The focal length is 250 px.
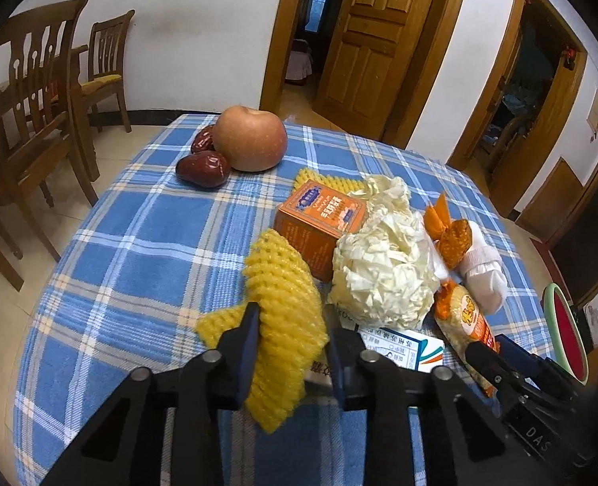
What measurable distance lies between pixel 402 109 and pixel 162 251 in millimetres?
1633

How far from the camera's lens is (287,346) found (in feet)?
0.322

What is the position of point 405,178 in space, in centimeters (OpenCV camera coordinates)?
(14.6, -8.8, 30.6)

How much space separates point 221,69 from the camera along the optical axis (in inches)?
44.94

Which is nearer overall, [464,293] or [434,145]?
[464,293]

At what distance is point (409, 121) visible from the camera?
1.287 m

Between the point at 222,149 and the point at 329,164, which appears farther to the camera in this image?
the point at 329,164

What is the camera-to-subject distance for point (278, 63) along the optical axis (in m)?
1.119

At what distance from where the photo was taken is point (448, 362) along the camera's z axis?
14.3 cm

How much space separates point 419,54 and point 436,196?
145.6cm

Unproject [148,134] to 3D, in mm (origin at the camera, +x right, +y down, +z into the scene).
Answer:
(-1024, -751, 1325)

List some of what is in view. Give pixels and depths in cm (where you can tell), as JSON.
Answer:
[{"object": "blue checked tablecloth", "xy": [138, 263], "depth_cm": 14.7}, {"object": "yellow foam fruit net", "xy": [281, 279]}, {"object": "orange box", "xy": [317, 223], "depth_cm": 14.3}, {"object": "apple", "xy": [250, 137], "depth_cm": 20.2}]

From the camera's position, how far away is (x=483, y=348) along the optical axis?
12.2cm

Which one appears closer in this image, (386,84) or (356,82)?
(386,84)

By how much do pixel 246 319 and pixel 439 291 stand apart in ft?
0.460

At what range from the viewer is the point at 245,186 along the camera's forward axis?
223 mm

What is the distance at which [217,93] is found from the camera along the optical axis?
4.159 feet

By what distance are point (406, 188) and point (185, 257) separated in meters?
0.172
